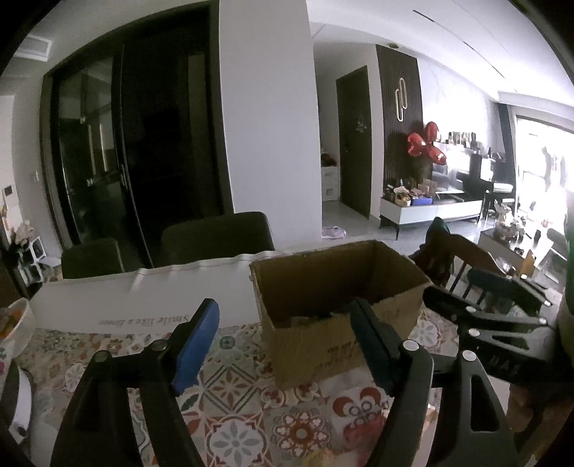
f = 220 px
Q1. Verify: the spot at (394, 93) has smaller depth from the camera than the spot at (366, 346).
A) Yes B) No
A1. B

Q2. How far does the spot at (302, 337) lie from the point of view of this shot?
A) 4.3 in B) 8.7 in C) 2.1 in
A2. B

Q3. 20 in — is the spot at (234, 234) closer than that to the camera?
A) No B) Yes
A3. A

Q4. What's the z-distance of the spot at (273, 60) from the camera?
A) 39.3 in B) 19.1 in
A4. A

